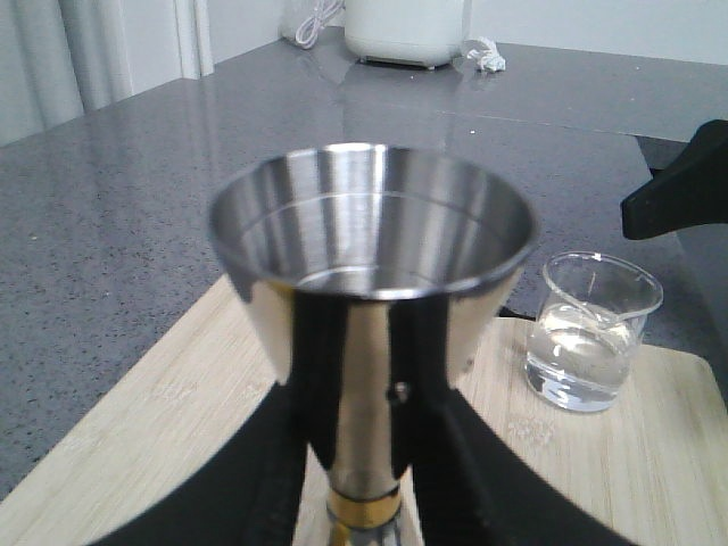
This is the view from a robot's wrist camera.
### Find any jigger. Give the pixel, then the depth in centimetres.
[372, 330], 6.7 cm

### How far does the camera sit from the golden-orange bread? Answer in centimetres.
Golden-orange bread not found.

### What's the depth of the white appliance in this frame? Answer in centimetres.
92.9 cm.

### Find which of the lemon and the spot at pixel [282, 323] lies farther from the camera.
No lemon visible.

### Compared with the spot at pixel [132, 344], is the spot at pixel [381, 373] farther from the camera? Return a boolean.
False

